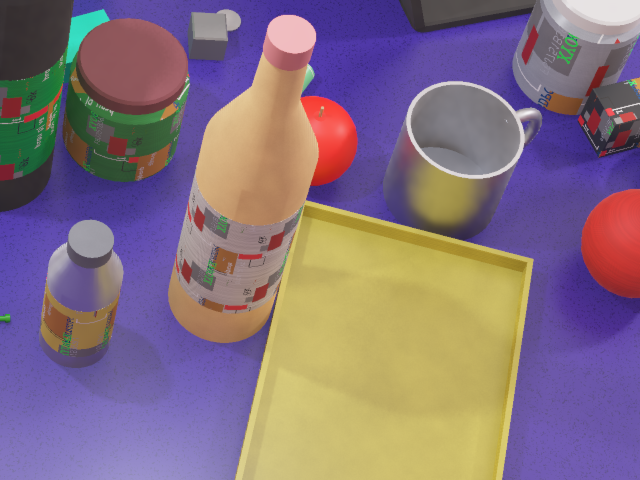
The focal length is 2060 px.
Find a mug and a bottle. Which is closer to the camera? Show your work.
Mug: pixel (457, 144), depth ≈ 159.3 cm
Bottle: pixel (247, 195), depth ≈ 132.0 cm
Depths: 132.0 < 159.3
Closer to the camera: bottle
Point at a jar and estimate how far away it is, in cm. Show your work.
Location: (125, 100)
Edge pixels: (108, 179), (142, 20)
Size in pixels = √((142 - 108)² + (179 - 20)²) = 163 px
Real size ≈ 12.1 cm
Distance from the camera = focal length · real size / size in pixels = 2060 · 12.1 / 163 = 152.9 cm
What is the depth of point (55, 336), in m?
1.409
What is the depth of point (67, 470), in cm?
139.0
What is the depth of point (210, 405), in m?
1.438
